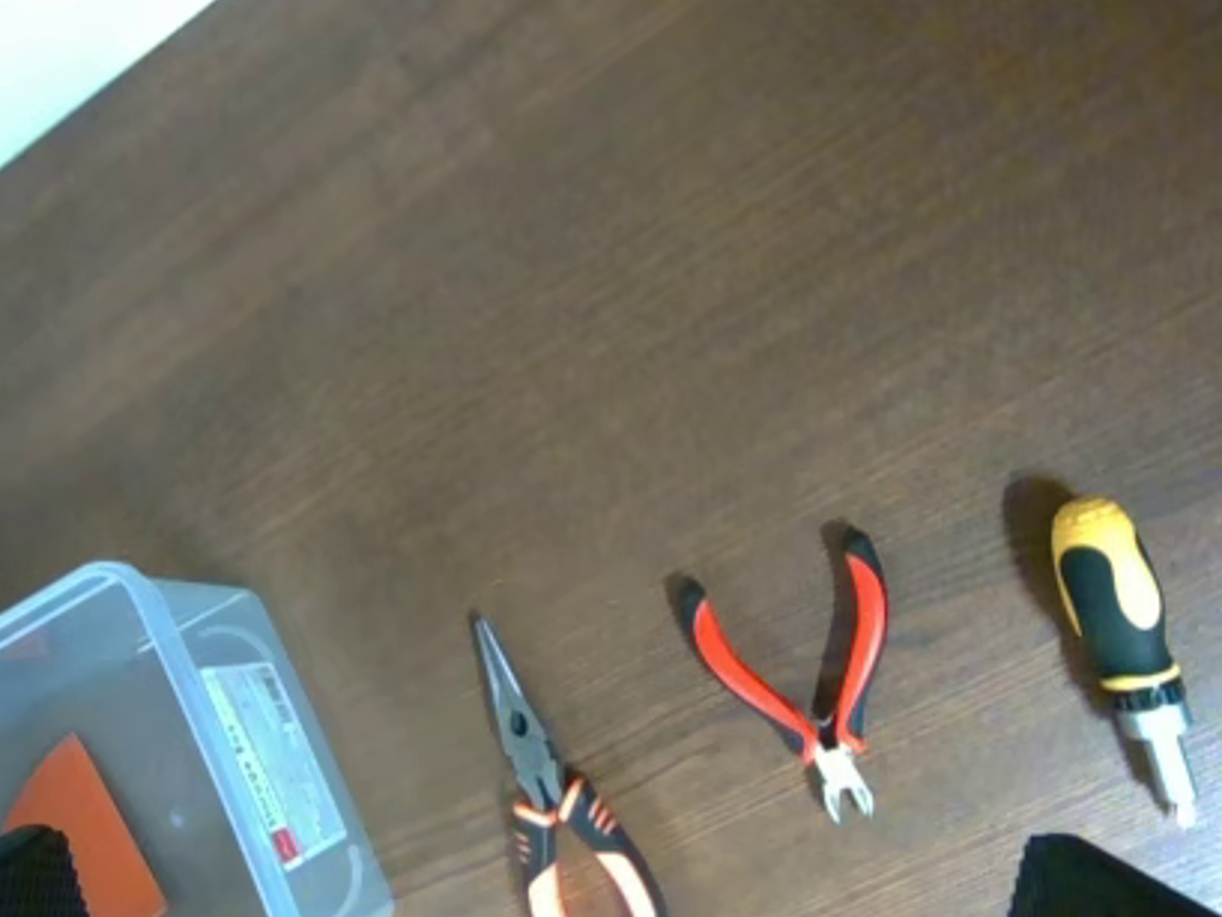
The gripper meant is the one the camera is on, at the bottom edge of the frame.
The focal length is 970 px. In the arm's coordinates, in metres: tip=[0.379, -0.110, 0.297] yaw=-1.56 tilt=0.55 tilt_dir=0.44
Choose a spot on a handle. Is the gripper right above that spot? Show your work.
Handle: pixel (736, 676)
Spot straight below the gripper: (734, 663)
Gap right in the picture ≈ 0.000 m
Gap up in the picture ≈ -0.005 m
Picture right, in the arm's axes = (cos(yaw), sin(yaw)) = (cos(-1.56), sin(-1.56)) = (0.011, -1.000)
Picture up, in the arm's axes = (-sin(yaw), cos(yaw)) = (1.000, 0.011)
Move = gap right * picture right + gap up * picture up = 0.000 * (0.011, -1.000) + (-0.005) * (1.000, 0.011) = (-0.005, 0.000) m
New position = tip + move = (0.379, -0.110) + (-0.005, 0.000) = (0.374, -0.110) m
Length of the move = sqrt((-0.005)^2 + 0.000^2) = 0.005 m
Lined up (within 0.02 m)? 0.005 < 0.02, so yes
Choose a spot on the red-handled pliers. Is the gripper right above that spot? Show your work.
Red-handled pliers: pixel (823, 736)
Spot straight below the gripper: (734, 663)
Gap right in the picture ≈ 0.033 m
Gap up in the picture ≈ -0.028 m
Picture right, in the arm's axes = (cos(yaw), sin(yaw)) = (cos(-1.56), sin(-1.56)) = (0.011, -1.000)
Picture up, in the arm's axes = (-sin(yaw), cos(yaw)) = (1.000, 0.011)
Move = gap right * picture right + gap up * picture up = 0.033 * (0.011, -1.000) + (-0.028) * (1.000, 0.011) = (-0.028, -0.033) m
New position = tip + move = (0.379, -0.110) + (-0.028, -0.033) = (0.351, -0.143) m
Length of the move = sqrt((-0.028)^2 + (-0.033)^2) = 0.043 m
Lined up (within 0.02 m)? 0.043 >= 0.02, so no
